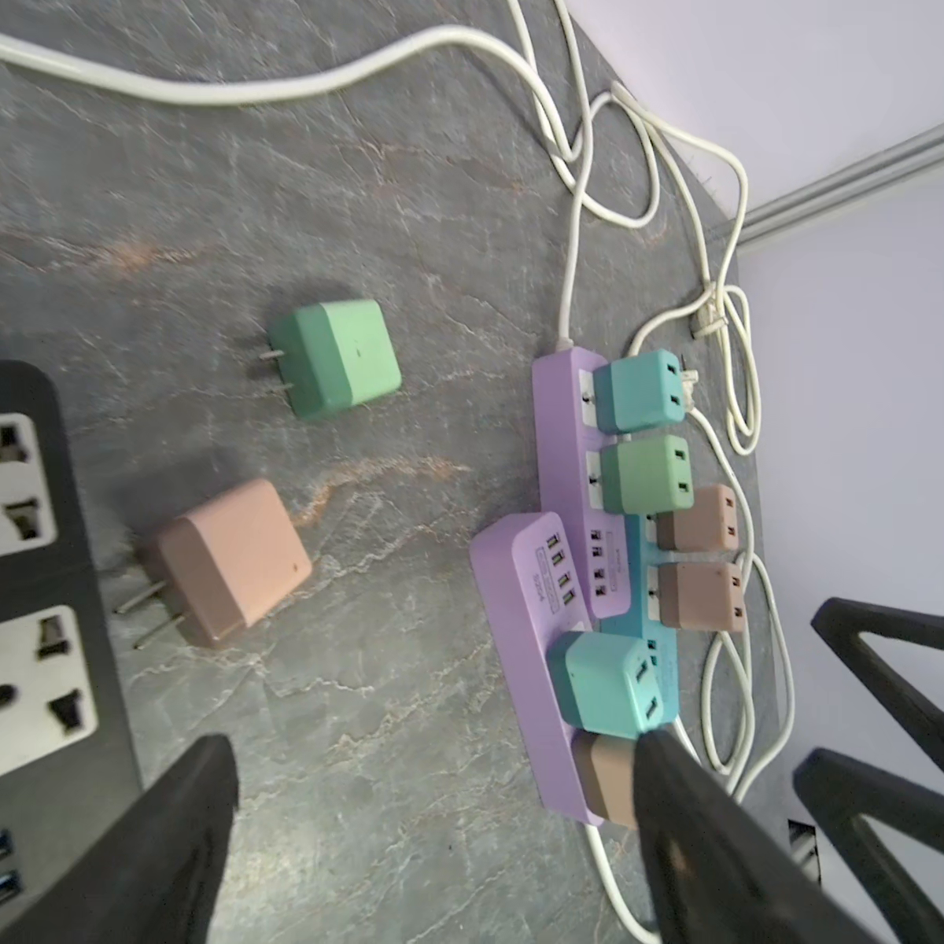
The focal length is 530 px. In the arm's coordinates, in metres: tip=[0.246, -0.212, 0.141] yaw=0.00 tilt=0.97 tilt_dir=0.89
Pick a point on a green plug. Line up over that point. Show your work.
Green plug: at (647, 463)
Spot straight below the gripper: (166, 684)
Gap right in the picture: about 0.236 m
Gap up in the picture: about 0.099 m
Picture right, in the arm's axes = (cos(yaw), sin(yaw)) = (cos(0.00), sin(0.00)) = (1.000, 0.000)
Picture up, in the arm's axes = (-sin(yaw), cos(yaw)) = (0.000, 1.000)
Move = gap right * picture right + gap up * picture up = 0.236 * (1.000, 0.000) + 0.099 * (0.000, 1.000) = (0.236, 0.099) m
New position = tip + move = (0.246, -0.212) + (0.236, 0.099) = (0.482, -0.113) m
Length of the move = sqrt(0.236^2 + 0.099^2) = 0.256 m
Already lined up (within 0.02 m)? 0.256 >= 0.02, so no
